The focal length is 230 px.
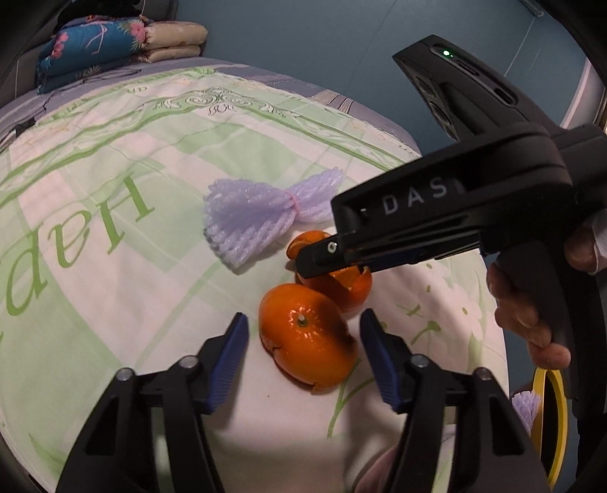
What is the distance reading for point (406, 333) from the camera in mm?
166

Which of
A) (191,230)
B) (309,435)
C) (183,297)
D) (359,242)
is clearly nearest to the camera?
(359,242)

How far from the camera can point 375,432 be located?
10.9cm

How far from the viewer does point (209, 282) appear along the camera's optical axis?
13.8 cm

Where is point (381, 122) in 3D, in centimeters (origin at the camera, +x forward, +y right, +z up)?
(100.5, 39.9, 69.7)

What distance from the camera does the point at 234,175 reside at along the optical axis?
0.23 m

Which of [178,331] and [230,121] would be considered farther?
[230,121]

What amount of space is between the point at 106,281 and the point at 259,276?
0.11m

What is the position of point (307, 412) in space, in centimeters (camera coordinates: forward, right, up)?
(10.8, 0.2, -8.5)

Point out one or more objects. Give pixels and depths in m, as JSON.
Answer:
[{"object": "bed cover", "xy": [114, 159], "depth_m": 0.183}]

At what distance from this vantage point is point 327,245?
4.66 inches

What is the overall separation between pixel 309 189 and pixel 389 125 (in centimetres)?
116.6

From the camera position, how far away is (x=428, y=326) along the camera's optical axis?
175 millimetres

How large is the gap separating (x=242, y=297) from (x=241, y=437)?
0.275 feet

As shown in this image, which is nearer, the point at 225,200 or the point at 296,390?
the point at 296,390

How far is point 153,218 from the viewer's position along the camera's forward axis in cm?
15.3

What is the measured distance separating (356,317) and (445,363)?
0.09 meters

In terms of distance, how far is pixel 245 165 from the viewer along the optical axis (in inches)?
9.84
